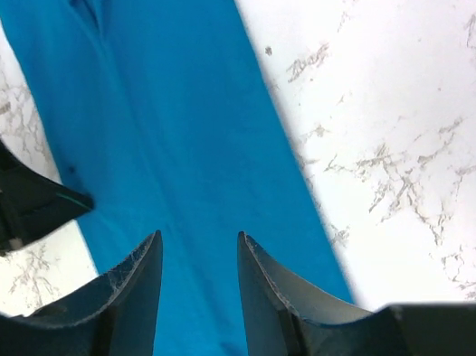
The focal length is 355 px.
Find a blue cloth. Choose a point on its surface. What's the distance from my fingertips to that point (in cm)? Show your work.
Where the fingertips would meet: pixel (198, 242), depth ≈ 14.9 cm
Blue cloth: pixel (168, 128), depth ≈ 31.8 cm
Forward = object depth − fingertip depth = 31.8 − 14.9 = 16.9 cm
Right of the fingertips ≈ -2.9 cm
Down from the fingertips ≈ -7.9 cm
Straight-line distance = √(forward² + right² + down²) = √(16.9² + (-2.9)² + (-7.9)²) = 18.9 cm
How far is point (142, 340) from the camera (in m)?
0.101
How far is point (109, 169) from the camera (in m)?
0.341
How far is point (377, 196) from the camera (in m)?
0.275
